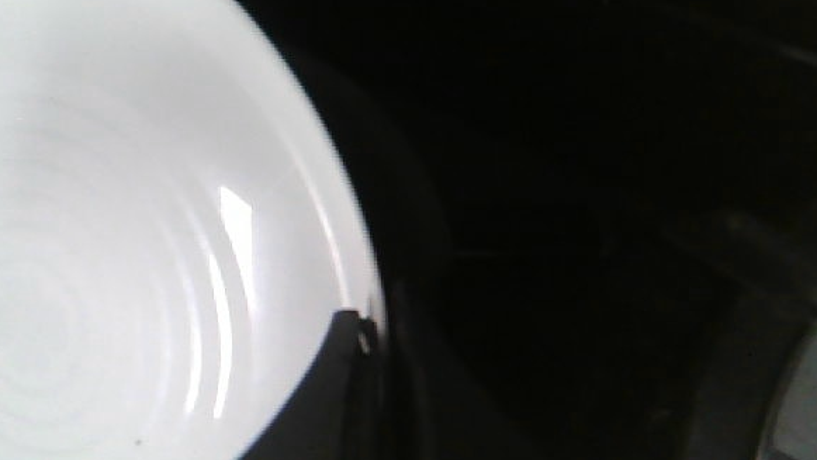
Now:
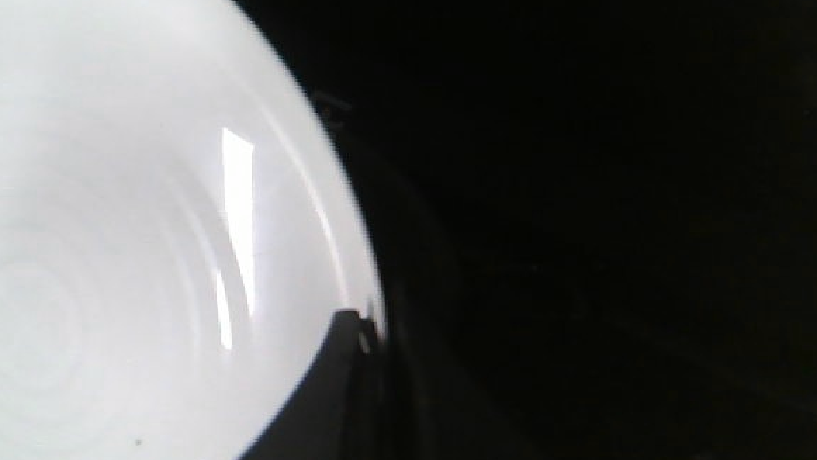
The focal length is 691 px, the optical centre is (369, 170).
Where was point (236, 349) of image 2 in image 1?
moved
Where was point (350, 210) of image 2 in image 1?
moved
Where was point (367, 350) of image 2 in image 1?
on the gripper
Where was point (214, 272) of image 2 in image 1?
moved
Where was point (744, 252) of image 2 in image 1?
out of view
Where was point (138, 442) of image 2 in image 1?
moved
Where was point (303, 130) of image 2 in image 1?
moved
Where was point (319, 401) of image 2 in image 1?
on the gripper
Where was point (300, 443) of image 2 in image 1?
on the gripper
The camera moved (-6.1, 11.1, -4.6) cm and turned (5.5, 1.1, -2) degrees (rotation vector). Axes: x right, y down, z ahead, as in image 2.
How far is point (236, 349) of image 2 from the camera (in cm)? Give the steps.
Match in image 1: it moved, so can't triangulate
Estimated depth ≈ 13.6 cm
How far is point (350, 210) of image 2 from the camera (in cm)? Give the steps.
Match in image 1: it moved, so can't triangulate
Estimated depth ≈ 12.0 cm
